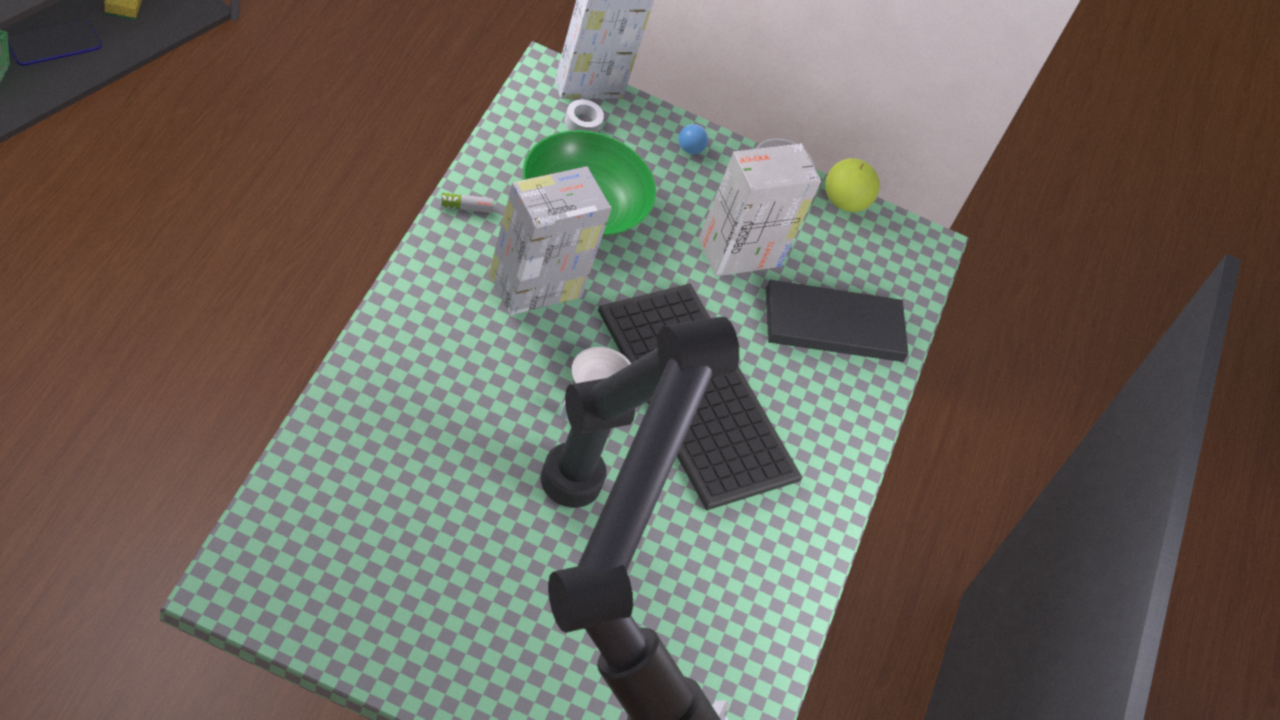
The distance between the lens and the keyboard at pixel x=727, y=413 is seven feet.
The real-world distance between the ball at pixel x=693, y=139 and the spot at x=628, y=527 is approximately three feet.
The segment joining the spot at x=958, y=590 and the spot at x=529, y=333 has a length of four feet.
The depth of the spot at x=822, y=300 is seven feet.
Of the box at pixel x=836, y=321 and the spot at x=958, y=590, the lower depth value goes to the box at pixel x=836, y=321.
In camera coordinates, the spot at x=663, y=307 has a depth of seven feet.
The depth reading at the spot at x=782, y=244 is seven feet.
